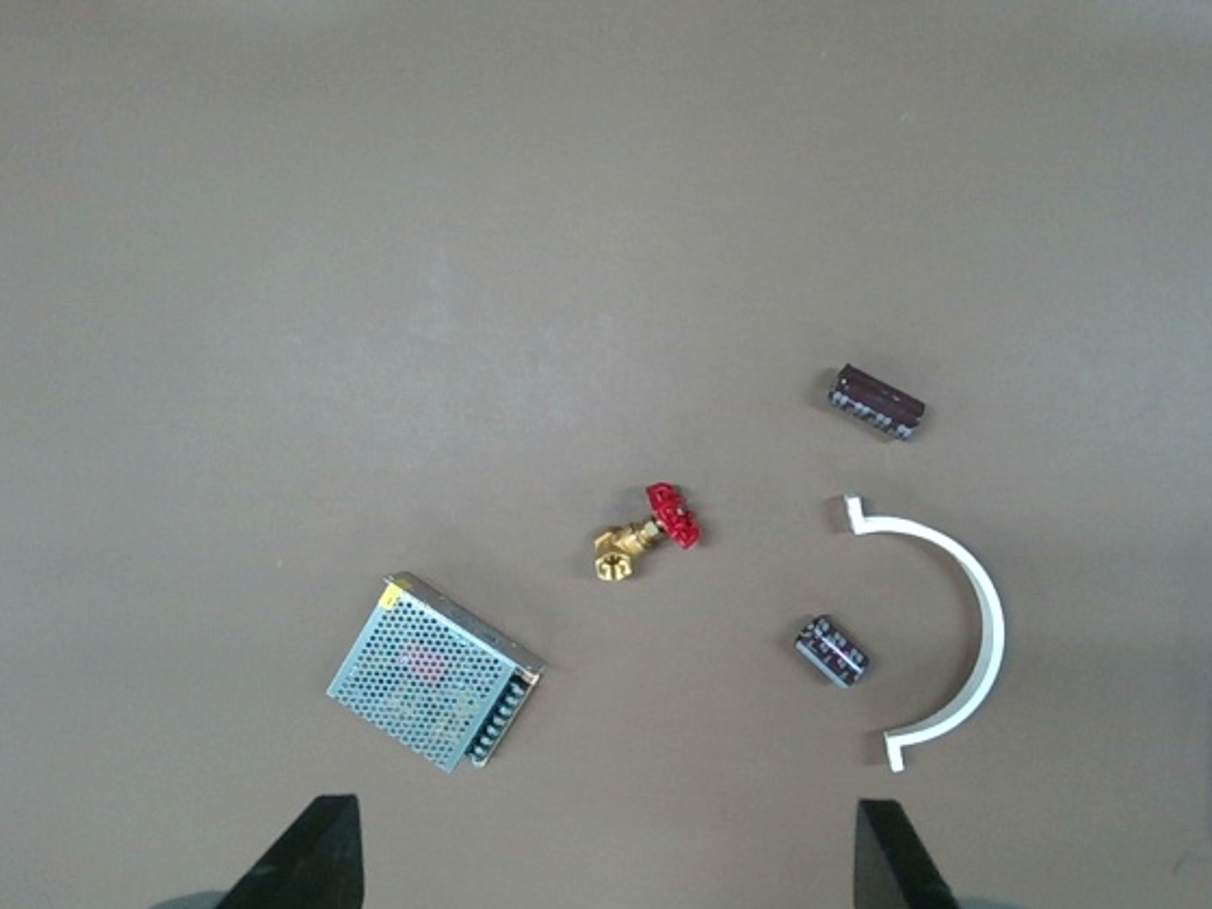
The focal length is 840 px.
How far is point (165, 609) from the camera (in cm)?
65.7
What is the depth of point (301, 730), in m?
0.656
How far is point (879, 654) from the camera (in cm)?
61.1
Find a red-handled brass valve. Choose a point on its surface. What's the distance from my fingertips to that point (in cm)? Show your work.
Where the fingertips would meet: at (607, 845), depth ≈ 16.4 cm
Red-handled brass valve: at (622, 542), depth ≈ 58.9 cm
Ahead = object depth − fingertip depth = 58.9 − 16.4 = 42.5 cm
Right of the fingertips ≈ -1.6 cm
Down from the fingertips ≈ -5.3 cm
Distance = √(ahead² + right² + down²) = √(42.5² + (-1.6)² + (-5.3)²) = 42.9 cm
